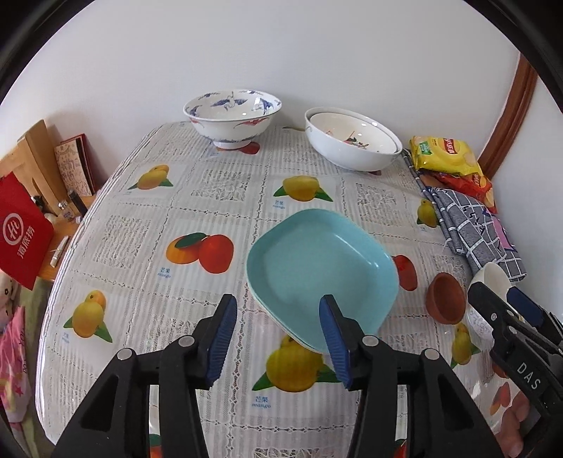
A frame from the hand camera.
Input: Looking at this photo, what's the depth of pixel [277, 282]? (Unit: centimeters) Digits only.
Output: 21
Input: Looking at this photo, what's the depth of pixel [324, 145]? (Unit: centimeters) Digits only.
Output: 32
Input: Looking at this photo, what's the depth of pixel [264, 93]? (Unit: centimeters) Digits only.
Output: 37
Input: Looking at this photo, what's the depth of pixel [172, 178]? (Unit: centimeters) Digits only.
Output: 31
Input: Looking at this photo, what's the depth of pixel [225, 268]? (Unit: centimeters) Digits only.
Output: 24
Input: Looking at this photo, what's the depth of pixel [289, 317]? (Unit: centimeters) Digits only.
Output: 18
